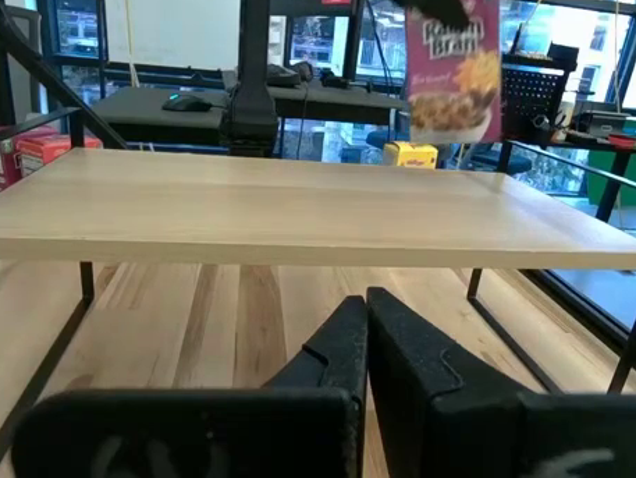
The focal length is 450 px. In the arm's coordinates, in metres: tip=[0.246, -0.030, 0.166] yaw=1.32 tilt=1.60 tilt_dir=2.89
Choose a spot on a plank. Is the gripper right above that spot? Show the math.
Plank: at (287, 205)
Spot straight below the gripper: below the image
Error right in the image ≈ -0.030 m
Error up in the image ≈ 0.187 m
Image right, in the arm's axes = (cos(yaw), sin(yaw)) = (cos(1.32), sin(1.32)) = (0.248, 0.969)
Image up, in the arm's axes = (-sin(yaw), cos(yaw)) = (-0.969, 0.248)
Move = error right × image right + error up × image up = -0.030 × (0.248, 0.969) + 0.187 × (-0.969, 0.248) = (-0.189, 0.017) m
Target = tip + move = (0.246, -0.030) + (-0.189, 0.017) = (0.057, -0.013) m
Length of the move = √((-0.189)² + 0.017²) = 0.190 m
Lined up (within 0.02 m)? 0.190 ≥ 0.02, so no
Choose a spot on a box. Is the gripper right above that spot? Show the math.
Box: at (455, 60)
Spot straight below the gripper: below the image
Error right in the image ≈ 0.082 m
Error up in the image ≈ 0.268 m
Image right, in the arm's axes = (cos(yaw), sin(yaw)) = (cos(1.32), sin(1.32)) = (0.248, 0.969)
Image up, in the arm's axes = (-sin(yaw), cos(yaw)) = (-0.969, 0.248)
Move = error right × image right + error up × image up = 0.082 × (0.248, 0.969) + 0.268 × (-0.969, 0.248) = (-0.239, 0.146) m
Target = tip + move = (0.246, -0.030) + (-0.239, 0.146) = (0.007, 0.116) m
Length of the move = √((-0.239)² + 0.146²) = 0.280 m
Lined up (within 0.02 m)? 0.280 ≥ 0.02, so no
